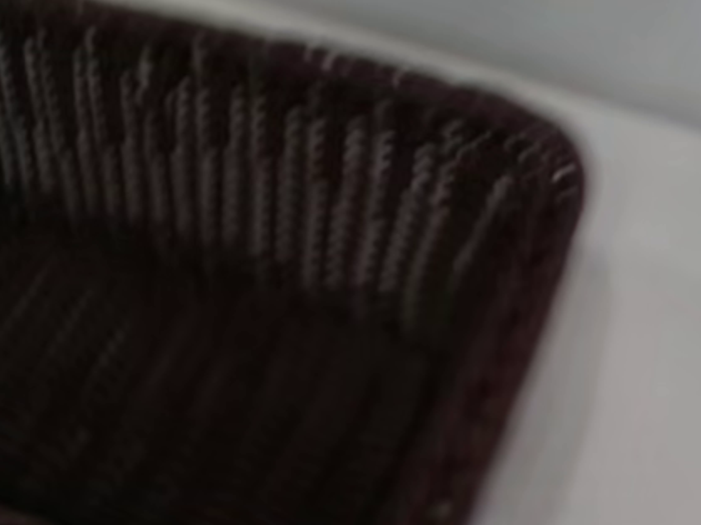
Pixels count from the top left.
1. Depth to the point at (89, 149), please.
I'd estimate 44.2 cm.
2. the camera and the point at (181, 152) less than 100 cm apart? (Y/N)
Y
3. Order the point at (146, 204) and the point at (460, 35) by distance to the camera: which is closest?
Closer: the point at (146, 204)
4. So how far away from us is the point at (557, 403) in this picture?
Its depth is about 42.5 cm.
